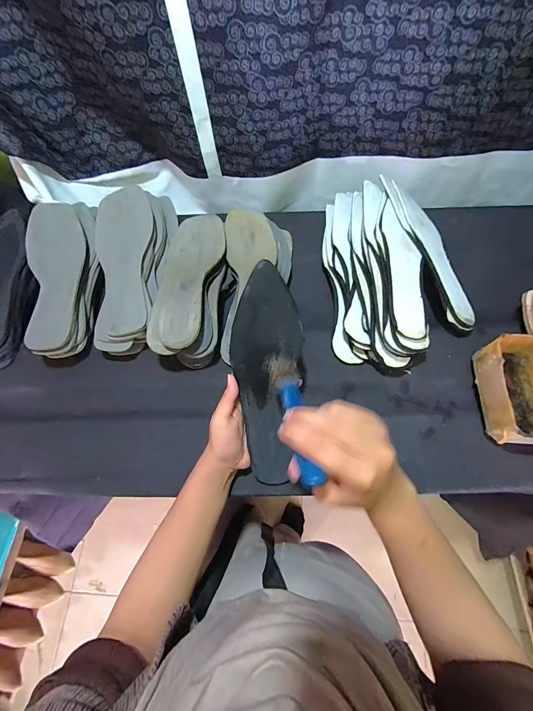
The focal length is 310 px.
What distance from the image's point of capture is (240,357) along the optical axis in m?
0.343

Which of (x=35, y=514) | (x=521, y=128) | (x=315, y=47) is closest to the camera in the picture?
(x=315, y=47)

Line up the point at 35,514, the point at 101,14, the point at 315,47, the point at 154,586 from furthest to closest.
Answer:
the point at 35,514
the point at 315,47
the point at 101,14
the point at 154,586

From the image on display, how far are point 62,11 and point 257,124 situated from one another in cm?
30.9

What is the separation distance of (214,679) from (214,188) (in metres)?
0.774

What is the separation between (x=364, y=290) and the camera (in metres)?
0.448

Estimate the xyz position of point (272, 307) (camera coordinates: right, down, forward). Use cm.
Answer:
(0.6, -5.2, 33.7)

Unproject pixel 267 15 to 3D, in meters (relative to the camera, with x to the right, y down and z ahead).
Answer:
(0.002, -0.486, 0.445)

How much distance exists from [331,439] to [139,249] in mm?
412

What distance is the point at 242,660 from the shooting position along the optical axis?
218mm

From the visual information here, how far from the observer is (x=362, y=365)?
0.450 meters

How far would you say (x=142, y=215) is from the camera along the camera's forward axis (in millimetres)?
479

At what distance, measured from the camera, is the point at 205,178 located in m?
0.670

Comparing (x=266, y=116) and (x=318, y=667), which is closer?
(x=318, y=667)

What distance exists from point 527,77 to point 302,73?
391mm

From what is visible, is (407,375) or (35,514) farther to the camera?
(35,514)

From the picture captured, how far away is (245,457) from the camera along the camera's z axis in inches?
14.65

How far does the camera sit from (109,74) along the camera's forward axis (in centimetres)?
50.8

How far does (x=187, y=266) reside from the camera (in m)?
0.459

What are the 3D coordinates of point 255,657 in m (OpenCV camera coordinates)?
(-0.007, 0.213, 0.220)

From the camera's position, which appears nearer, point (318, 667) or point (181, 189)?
point (318, 667)

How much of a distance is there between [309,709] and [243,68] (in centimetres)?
74.6

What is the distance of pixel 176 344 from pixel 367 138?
0.586 meters
